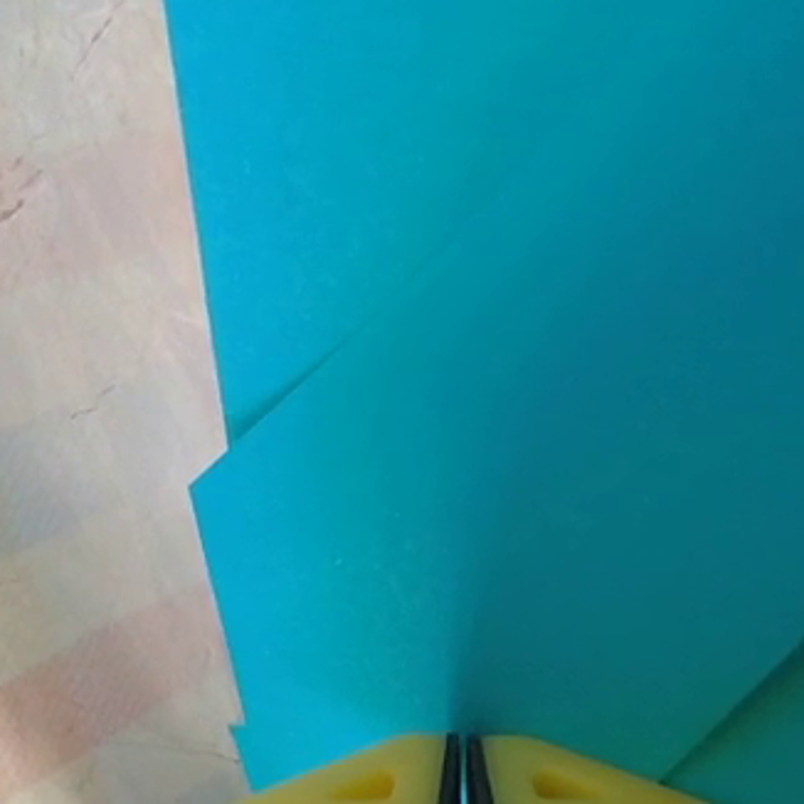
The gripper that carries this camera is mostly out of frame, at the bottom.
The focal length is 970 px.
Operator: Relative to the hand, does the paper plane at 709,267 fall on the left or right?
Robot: right
